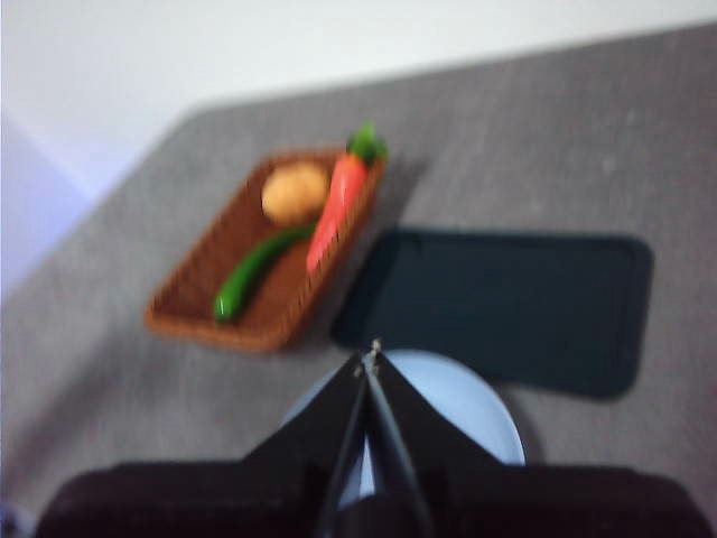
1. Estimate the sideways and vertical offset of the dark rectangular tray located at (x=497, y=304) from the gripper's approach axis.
right 11.6 cm / down 12.1 cm
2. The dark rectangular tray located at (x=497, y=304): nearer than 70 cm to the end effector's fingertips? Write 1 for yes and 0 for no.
1
